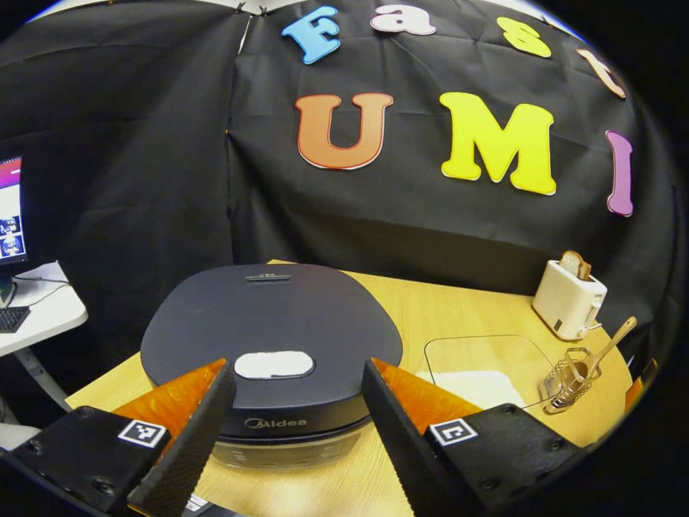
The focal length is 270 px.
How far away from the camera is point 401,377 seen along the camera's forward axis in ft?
0.415

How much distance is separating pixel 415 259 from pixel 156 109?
3.133 ft

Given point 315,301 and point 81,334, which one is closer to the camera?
point 315,301

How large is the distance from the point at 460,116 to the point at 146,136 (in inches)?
35.48

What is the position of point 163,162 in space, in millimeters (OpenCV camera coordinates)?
(-552, -348, 635)

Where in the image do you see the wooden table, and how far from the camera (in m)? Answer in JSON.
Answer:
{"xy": [437, 306], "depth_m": 0.610}

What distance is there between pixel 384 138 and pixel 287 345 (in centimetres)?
67.5

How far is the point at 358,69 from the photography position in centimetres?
60.9

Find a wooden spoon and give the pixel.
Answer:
[613, 342]

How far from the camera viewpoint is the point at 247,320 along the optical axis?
0.625ft

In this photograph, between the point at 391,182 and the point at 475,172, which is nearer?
the point at 475,172

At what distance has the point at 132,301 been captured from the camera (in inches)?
26.36

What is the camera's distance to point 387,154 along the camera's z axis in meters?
0.667

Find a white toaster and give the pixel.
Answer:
(568, 299)

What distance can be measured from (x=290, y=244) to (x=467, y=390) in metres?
0.695

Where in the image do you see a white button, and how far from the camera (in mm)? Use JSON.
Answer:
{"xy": [274, 365], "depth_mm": 145}

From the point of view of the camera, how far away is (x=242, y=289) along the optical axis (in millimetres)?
242

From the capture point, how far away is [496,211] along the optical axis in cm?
60.6

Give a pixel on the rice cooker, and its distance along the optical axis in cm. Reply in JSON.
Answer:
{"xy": [270, 328], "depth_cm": 18.4}

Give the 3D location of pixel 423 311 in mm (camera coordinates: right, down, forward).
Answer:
(185, 137, 584)

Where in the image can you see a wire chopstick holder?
[566,380]

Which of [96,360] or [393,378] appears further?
[96,360]

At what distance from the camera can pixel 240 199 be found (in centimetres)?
84.5
